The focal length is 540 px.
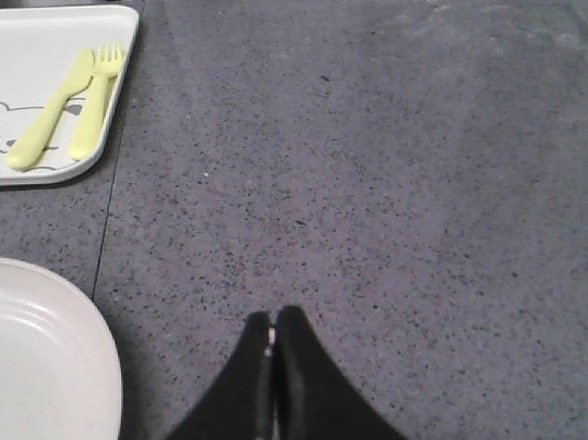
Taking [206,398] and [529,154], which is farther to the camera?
[529,154]

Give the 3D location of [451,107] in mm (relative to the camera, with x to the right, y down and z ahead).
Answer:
(127, -92, 441)

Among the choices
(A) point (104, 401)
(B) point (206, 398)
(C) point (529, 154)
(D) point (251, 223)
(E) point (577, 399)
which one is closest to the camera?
(B) point (206, 398)

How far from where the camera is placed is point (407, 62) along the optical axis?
493 millimetres

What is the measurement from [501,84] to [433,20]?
0.421ft

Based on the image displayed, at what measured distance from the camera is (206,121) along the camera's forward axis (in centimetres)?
42.5

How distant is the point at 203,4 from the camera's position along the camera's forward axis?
0.579 meters

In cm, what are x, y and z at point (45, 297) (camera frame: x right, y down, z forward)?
(-13.1, 4.1, 28.1)

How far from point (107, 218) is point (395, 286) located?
7.38 inches

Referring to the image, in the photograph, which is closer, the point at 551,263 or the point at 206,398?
the point at 206,398

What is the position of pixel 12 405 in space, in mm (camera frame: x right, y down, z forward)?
(-136, 90, 259)

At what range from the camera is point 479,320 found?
29.6cm

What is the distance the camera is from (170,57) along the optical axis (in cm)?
49.7

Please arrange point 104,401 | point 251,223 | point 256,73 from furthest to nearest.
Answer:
1. point 256,73
2. point 251,223
3. point 104,401

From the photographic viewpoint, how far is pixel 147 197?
362mm

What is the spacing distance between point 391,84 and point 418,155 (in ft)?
0.325

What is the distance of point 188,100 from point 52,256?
0.182 meters

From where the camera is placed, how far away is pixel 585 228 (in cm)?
34.6

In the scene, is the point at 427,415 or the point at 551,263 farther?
the point at 551,263

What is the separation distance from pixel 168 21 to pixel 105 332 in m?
0.396

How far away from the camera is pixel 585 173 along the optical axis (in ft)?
1.258

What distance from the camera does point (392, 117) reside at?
0.431 meters

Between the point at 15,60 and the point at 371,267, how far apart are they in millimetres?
383
